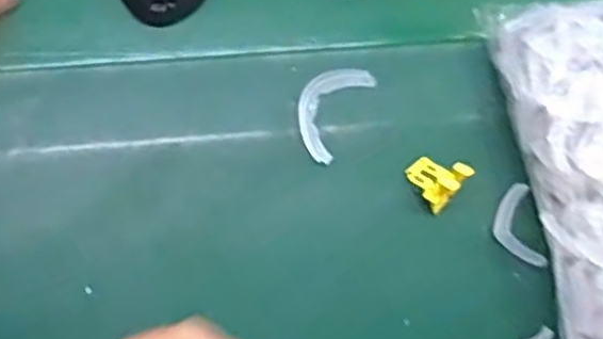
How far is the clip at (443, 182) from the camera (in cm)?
41.9
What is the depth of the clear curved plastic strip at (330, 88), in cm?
44.4
